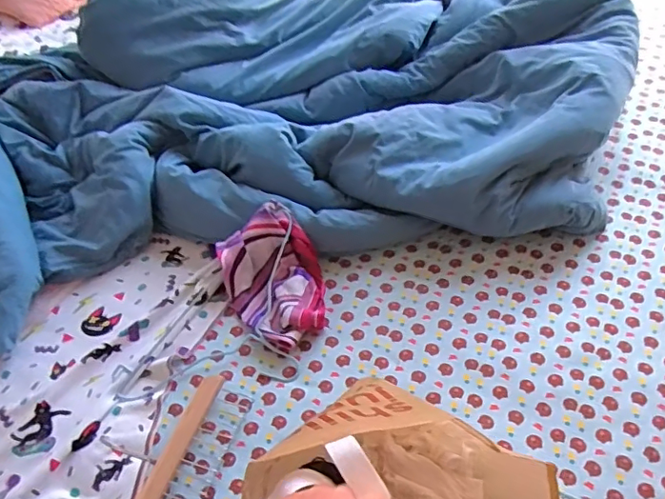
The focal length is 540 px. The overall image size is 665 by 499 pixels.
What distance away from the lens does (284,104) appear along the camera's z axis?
116.3 cm

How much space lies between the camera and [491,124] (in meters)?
1.00

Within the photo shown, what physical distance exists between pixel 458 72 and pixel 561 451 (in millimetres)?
794

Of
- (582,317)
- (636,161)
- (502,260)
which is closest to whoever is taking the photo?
(582,317)

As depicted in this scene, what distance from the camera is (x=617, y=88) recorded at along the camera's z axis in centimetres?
94.4

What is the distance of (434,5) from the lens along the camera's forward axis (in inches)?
49.79

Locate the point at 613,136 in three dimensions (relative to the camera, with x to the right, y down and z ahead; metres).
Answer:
(0.576, -0.228, 1.092)

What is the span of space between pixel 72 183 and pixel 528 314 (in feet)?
2.80

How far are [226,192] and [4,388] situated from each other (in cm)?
46.0

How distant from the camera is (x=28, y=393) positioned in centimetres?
85.1

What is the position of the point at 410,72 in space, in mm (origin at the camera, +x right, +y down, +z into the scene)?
(168, -365, 1164)

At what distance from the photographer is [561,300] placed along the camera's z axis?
85.5cm

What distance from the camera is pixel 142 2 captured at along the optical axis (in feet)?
3.68

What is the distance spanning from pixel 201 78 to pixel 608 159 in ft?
2.73

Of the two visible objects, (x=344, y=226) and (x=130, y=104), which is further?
(x=130, y=104)

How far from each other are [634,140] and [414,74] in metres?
0.47

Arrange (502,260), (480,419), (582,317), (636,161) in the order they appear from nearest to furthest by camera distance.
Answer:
(480,419)
(582,317)
(502,260)
(636,161)

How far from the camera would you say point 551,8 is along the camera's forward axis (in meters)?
1.10

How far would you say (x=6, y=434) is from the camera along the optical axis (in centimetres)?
81.1

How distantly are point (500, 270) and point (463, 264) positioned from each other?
64mm

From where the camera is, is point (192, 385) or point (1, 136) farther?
point (1, 136)

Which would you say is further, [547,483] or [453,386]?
[453,386]

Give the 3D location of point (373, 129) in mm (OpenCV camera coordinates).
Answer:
(76, -206, 962)
